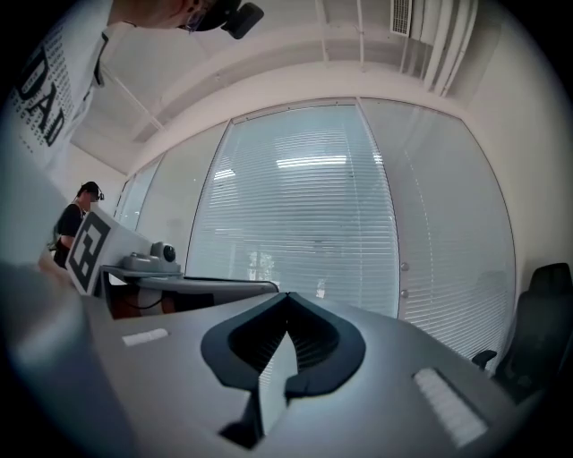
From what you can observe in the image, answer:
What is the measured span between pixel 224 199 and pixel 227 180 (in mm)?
150

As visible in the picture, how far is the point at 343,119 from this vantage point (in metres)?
0.770

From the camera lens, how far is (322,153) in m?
0.727

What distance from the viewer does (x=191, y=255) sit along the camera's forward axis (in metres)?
0.770

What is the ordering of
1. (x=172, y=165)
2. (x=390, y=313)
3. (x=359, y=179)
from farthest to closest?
1. (x=172, y=165)
2. (x=359, y=179)
3. (x=390, y=313)

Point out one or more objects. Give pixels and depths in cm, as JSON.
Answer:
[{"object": "blinds", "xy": [304, 224], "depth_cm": 64.3}]

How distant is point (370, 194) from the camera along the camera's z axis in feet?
1.966

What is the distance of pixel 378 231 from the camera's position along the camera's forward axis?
55.0 centimetres

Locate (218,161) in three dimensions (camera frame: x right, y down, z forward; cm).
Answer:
(-54.7, -51.5, 93.8)

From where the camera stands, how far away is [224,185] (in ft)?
2.775

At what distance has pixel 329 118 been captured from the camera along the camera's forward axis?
2.619 ft

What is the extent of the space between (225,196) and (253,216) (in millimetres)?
278

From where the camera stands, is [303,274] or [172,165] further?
[172,165]

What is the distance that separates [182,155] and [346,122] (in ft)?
5.332

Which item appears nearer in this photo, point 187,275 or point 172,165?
point 187,275

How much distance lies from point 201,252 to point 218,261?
156mm

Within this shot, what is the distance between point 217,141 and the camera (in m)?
1.029

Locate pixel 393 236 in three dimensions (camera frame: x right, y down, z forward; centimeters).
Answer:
(48.1, 4.5, 52.2)
